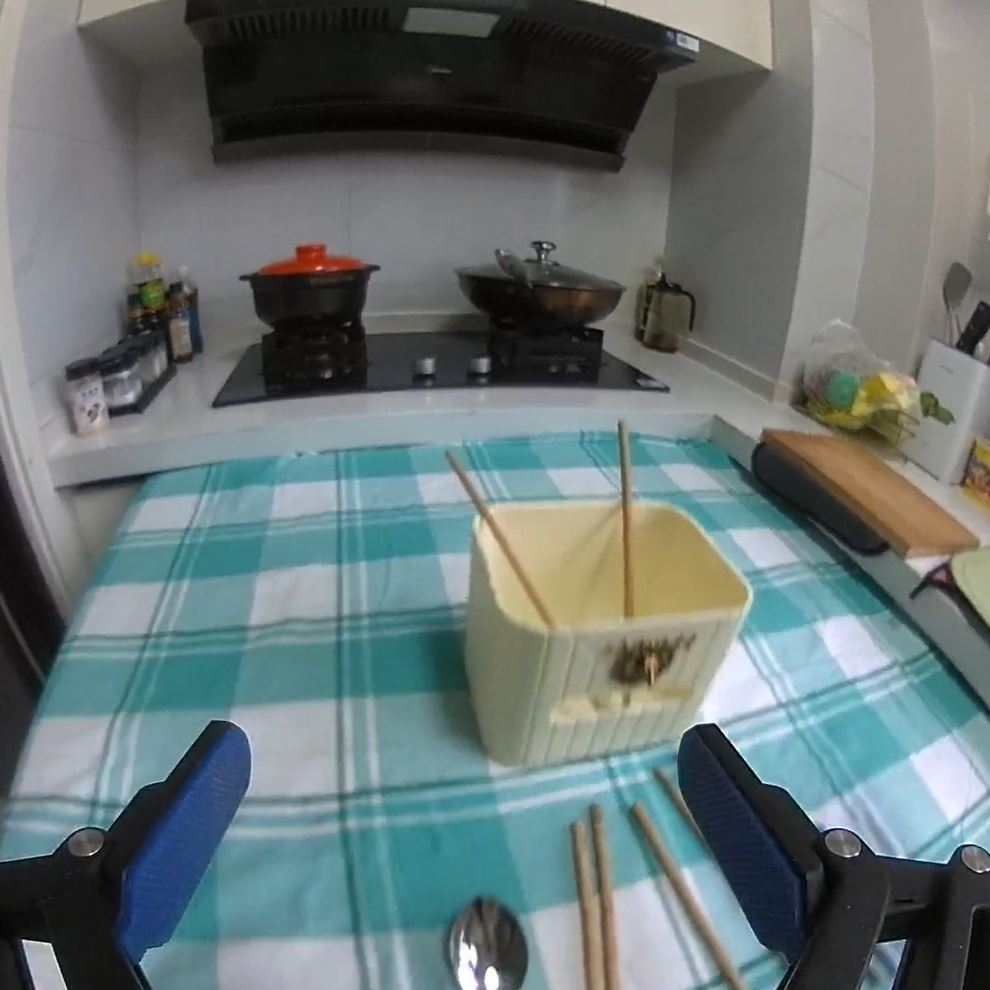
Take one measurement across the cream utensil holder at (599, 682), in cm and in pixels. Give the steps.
Physical size ≈ 17.7 cm
Edges: (608, 502), (608, 753)
Apparent size = 753 - 502 = 251 px
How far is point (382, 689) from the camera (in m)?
0.392
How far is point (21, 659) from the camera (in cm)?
69.9
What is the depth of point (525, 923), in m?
0.255
